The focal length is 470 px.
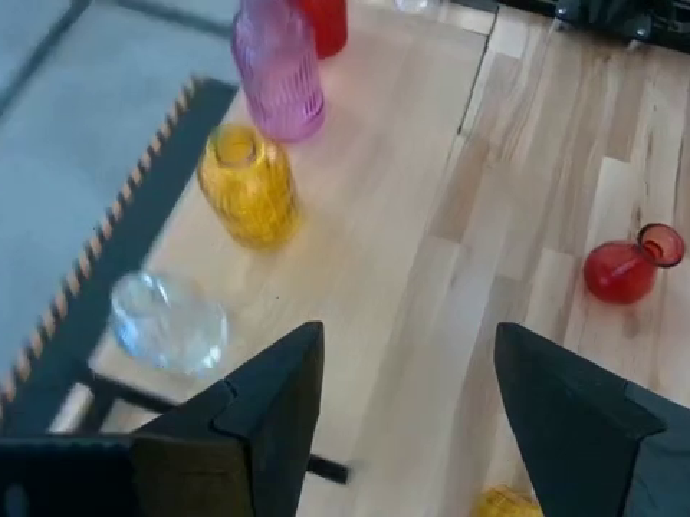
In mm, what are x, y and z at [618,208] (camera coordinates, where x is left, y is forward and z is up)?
(-322, 526, 58)

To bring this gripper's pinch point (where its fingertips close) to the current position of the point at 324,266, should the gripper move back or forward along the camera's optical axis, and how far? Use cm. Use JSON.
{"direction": "forward", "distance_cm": 25.1}

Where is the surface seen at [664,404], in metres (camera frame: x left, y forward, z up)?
(-0.047, 0.064, -0.021)

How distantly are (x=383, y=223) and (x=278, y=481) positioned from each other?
30.8 centimetres

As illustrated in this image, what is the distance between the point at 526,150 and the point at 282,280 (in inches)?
14.62

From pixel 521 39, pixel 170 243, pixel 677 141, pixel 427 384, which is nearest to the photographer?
pixel 170 243

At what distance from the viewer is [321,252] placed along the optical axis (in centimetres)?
36.4

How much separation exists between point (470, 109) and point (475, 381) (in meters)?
0.339

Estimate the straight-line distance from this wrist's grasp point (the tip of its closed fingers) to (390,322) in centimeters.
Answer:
23.5

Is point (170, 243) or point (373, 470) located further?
point (373, 470)

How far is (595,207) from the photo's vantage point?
52.8 centimetres

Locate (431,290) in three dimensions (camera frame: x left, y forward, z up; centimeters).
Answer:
(-9.5, 50.1, -3.5)

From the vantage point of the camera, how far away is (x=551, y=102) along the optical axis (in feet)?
1.922

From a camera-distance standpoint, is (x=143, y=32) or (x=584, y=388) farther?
(x=143, y=32)

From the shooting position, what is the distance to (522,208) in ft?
1.745

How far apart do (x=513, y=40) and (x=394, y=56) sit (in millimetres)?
291

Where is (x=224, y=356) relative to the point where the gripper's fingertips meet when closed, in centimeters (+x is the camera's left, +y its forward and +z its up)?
(10.2, 22.8, -5.0)

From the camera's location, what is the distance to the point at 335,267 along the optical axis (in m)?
0.358

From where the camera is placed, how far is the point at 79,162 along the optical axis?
5.157ft

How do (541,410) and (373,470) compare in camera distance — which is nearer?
(541,410)

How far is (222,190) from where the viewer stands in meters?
0.298

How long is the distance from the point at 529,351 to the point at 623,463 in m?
0.028

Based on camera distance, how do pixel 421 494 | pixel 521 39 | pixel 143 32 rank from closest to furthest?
pixel 421 494, pixel 521 39, pixel 143 32

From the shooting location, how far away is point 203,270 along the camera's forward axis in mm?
362

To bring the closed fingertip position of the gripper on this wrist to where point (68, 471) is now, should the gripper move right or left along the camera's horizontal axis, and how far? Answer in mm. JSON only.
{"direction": "left", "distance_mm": 38}

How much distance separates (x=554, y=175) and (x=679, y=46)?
0.936 ft

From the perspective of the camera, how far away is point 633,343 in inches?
18.41
